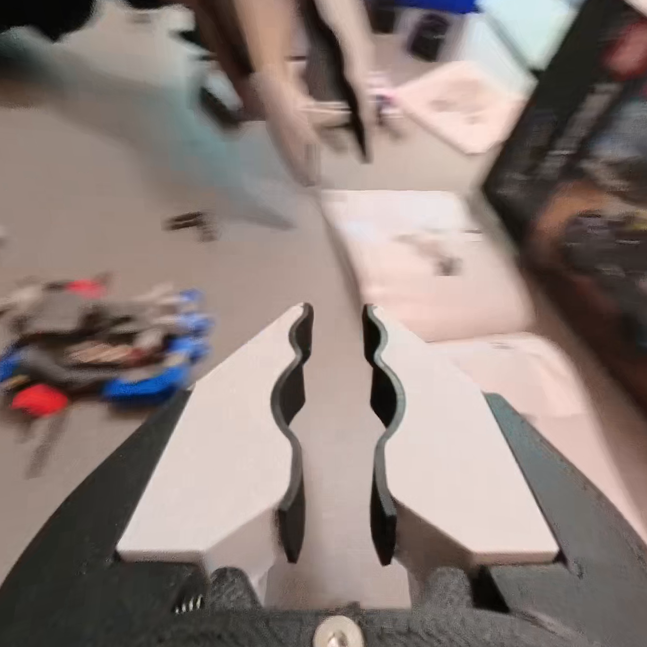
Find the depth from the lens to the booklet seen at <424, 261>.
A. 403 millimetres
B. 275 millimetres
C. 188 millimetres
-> B
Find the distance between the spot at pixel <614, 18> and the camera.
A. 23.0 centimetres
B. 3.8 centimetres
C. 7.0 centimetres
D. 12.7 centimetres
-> A
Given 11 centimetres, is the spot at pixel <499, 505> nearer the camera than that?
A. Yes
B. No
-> A
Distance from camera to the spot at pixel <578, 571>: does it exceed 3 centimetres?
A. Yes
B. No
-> A
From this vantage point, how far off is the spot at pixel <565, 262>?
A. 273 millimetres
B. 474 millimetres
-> A
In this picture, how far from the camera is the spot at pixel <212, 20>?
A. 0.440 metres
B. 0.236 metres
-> B
